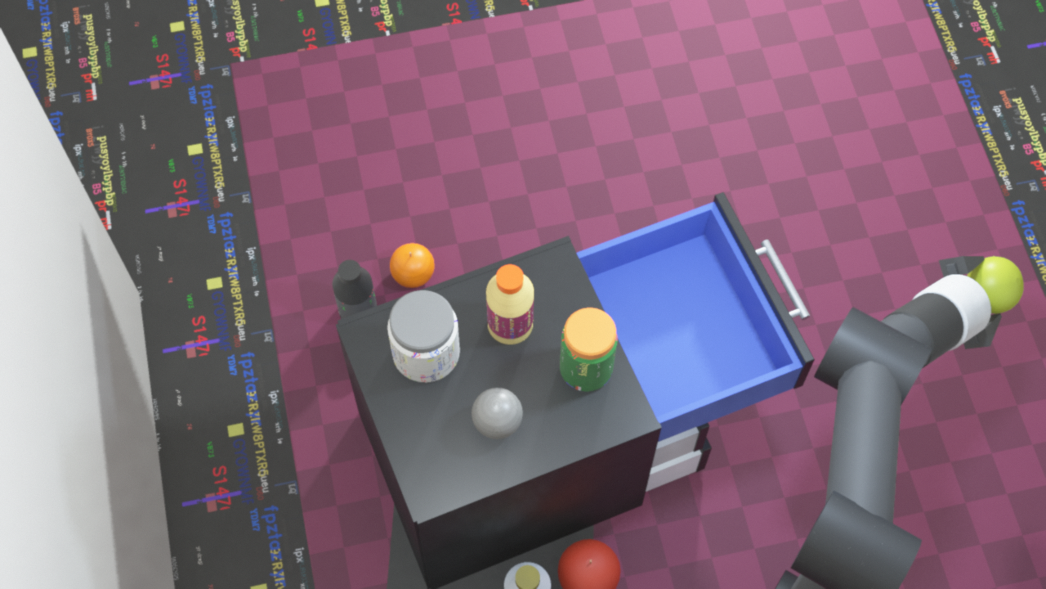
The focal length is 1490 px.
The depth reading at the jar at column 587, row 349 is 1.61m.
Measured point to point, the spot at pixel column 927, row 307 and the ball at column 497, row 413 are 0.52m apart.
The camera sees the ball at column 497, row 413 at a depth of 1.63m.
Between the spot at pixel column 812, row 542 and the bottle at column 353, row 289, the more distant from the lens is the bottle at column 353, row 289.
